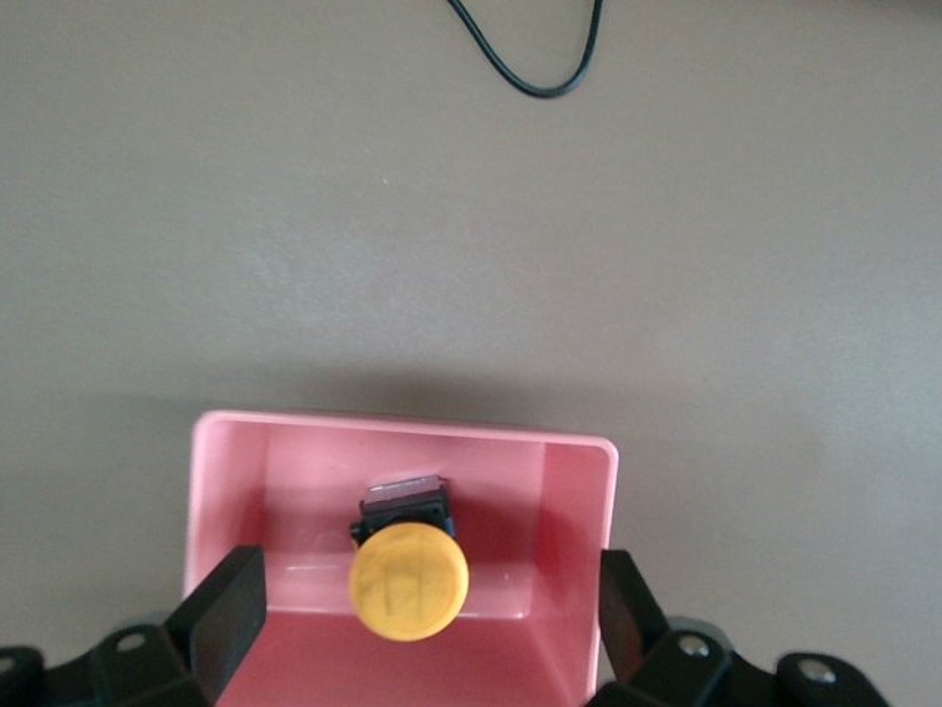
Question: fingertips—the pink bin located at x=280, y=482 distance?
1. 0.35 meters
2. 0.21 meters
3. 0.12 meters
Answer: 3

Question: Which side of the fingers is the yellow button located at x=409, y=567 on, and how far over? Roughly is fine.
Answer: 0.01 meters left.

Question: Along the line the hand is pointing, how far ahead of the fingertips does the yellow button located at x=409, y=567 lie? Roughly is fine.
Answer: 0.02 meters.

